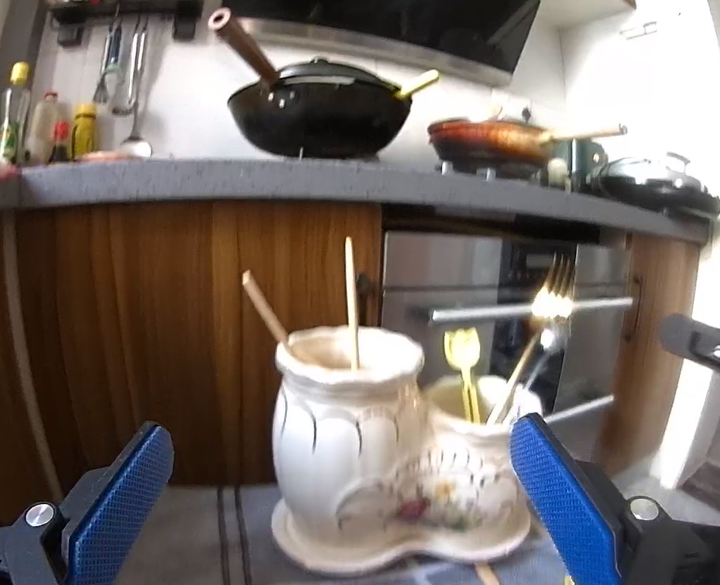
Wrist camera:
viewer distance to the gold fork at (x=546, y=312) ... 28.6 cm
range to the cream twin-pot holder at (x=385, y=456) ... 21.2 cm
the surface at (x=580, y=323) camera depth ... 73.4 cm
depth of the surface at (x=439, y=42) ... 104.3 cm
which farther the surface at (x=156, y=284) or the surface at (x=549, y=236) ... The surface at (x=549, y=236)
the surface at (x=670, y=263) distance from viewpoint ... 86.3 cm
